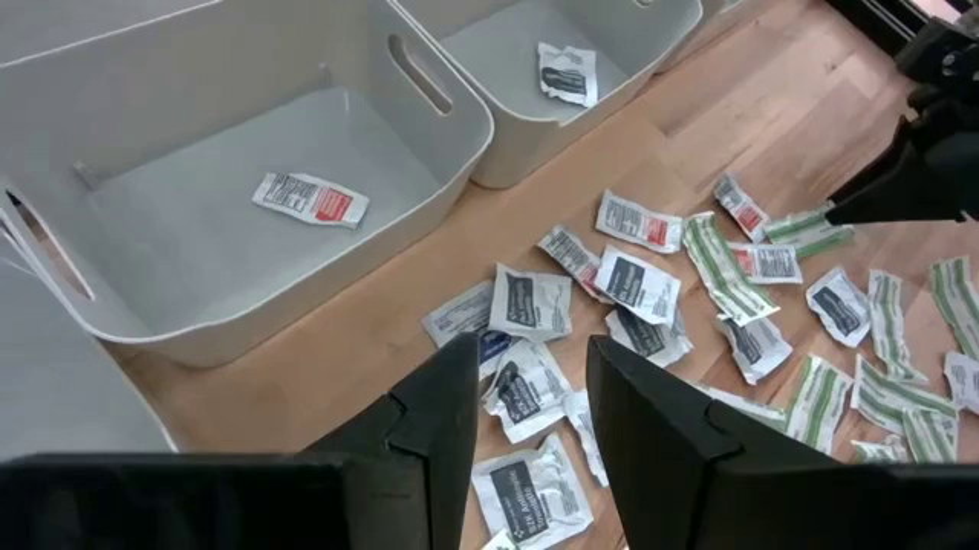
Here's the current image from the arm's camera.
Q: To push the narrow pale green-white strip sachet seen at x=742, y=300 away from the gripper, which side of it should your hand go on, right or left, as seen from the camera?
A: left
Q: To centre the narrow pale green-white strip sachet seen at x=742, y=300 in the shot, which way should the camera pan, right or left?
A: right
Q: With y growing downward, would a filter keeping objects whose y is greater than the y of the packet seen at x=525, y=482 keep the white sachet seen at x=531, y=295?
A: no
